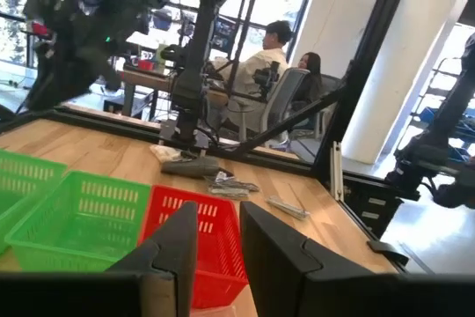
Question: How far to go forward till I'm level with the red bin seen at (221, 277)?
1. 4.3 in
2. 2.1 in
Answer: 1

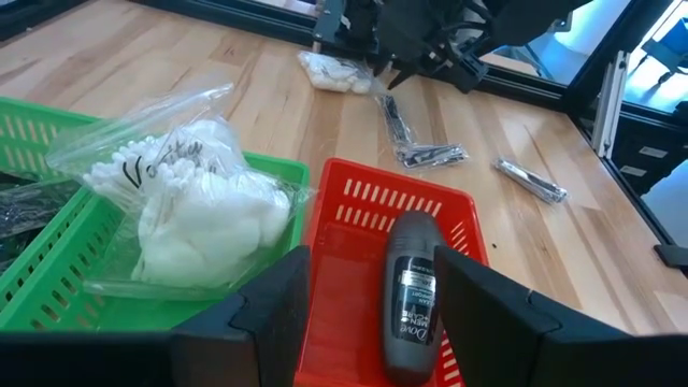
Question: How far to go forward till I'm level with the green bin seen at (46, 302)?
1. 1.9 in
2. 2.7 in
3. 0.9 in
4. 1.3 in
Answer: 4

